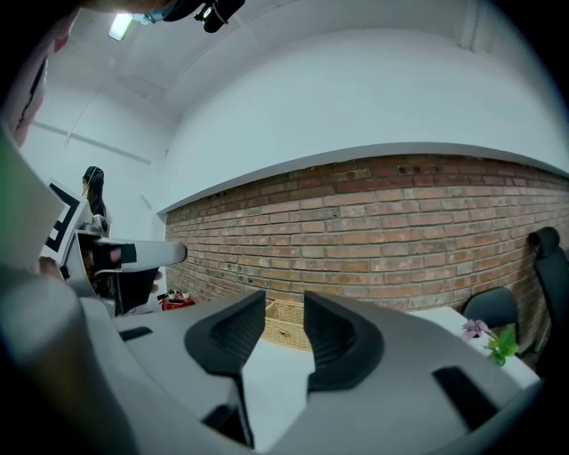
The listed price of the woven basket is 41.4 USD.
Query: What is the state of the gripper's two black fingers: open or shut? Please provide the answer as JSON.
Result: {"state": "open"}
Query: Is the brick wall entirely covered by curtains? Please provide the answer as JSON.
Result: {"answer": "no"}
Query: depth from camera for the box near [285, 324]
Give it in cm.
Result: approx. 34.0 centimeters
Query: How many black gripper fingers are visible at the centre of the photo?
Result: There are two black gripper fingers visible.
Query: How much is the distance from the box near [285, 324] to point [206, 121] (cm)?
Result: approx. 162.6 centimeters
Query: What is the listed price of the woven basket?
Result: The listed price of the woven basket is 41.4 USD.
